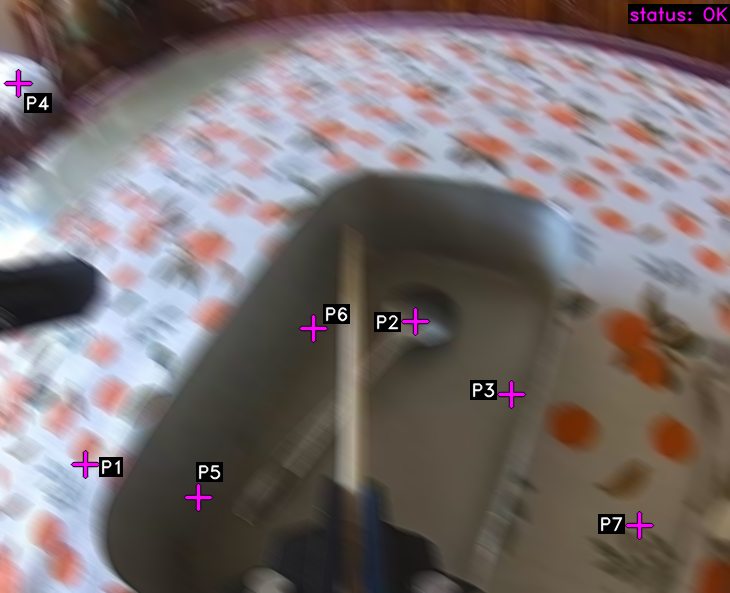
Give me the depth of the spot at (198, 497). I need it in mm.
roughly 168 mm
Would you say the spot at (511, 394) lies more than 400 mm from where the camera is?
no
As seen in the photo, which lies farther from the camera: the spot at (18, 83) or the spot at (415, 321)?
the spot at (18, 83)
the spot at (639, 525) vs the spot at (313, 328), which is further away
the spot at (313, 328)
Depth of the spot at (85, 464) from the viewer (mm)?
roughly 198 mm
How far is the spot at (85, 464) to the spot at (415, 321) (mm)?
roughly 187 mm
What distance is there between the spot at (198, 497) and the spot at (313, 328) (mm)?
roughly 100 mm
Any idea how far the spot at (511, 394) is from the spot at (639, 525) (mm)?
roughly 80 mm
